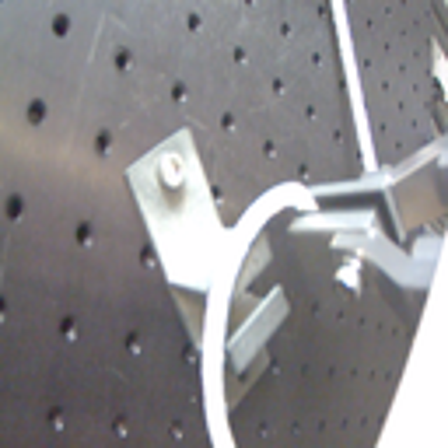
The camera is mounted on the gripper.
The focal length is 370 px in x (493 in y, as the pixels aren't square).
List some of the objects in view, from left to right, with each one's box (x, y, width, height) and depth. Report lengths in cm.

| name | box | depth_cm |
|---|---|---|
| silver metal bracket | [126, 130, 164, 280] | 12.9 |
| metal screw | [158, 154, 28, 38] | 12.7 |
| white cable | [329, 0, 49, 172] | 18.8 |

